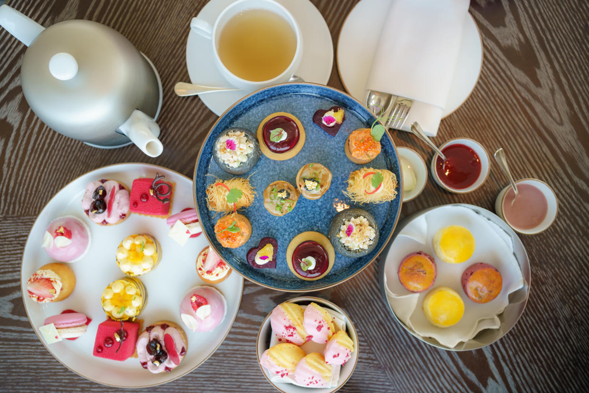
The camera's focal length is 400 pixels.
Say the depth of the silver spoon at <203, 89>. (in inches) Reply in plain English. The distance from the camera to the silver spoon at <203, 89> is 15.5 inches.
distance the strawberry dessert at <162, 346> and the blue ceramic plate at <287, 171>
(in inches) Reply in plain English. A string stretched from the strawberry dessert at <162, 346> to the blue ceramic plate at <287, 171> would measure 9.3 inches.
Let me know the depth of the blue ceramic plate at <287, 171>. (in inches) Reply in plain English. From the look of it, the blue ceramic plate at <287, 171> is 15.3 inches from the camera.
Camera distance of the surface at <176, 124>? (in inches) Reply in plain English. In camera coordinates, the surface at <176, 124> has a depth of 17.7 inches.
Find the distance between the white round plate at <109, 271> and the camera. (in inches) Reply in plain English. Looking through the camera, the white round plate at <109, 271> is about 17.9 inches away.
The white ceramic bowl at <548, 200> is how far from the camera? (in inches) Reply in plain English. From where the picture was taken, the white ceramic bowl at <548, 200> is about 17.0 inches away.
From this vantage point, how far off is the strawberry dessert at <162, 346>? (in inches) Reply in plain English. In camera coordinates, the strawberry dessert at <162, 346> has a depth of 17.1 inches.
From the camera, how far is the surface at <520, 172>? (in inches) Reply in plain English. From the look of it, the surface at <520, 172> is 18.0 inches from the camera.
